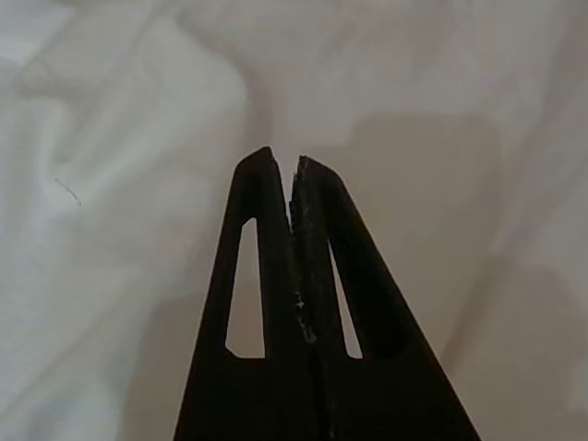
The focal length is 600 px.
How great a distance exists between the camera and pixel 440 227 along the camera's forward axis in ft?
0.760

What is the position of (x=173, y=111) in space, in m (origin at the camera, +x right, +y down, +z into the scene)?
(-0.044, -0.039, 0.211)

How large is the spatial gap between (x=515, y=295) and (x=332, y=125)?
0.298 feet

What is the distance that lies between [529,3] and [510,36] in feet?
0.052

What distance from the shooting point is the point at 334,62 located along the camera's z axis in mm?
224

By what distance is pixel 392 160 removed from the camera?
0.742ft

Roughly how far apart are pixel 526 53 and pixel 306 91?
0.097 meters

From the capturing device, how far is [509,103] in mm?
248

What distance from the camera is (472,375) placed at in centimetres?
20.4

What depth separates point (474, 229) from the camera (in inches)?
9.32

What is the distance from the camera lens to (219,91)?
21.2 cm

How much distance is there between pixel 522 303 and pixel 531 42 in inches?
4.19

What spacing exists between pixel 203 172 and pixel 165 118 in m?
0.026

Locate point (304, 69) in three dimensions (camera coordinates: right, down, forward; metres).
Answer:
(0.003, -0.056, 0.221)

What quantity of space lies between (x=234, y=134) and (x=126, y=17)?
0.232 ft

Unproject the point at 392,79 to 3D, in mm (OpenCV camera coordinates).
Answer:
(37, -54, 229)

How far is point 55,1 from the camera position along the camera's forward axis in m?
0.275

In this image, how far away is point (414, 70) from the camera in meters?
0.232
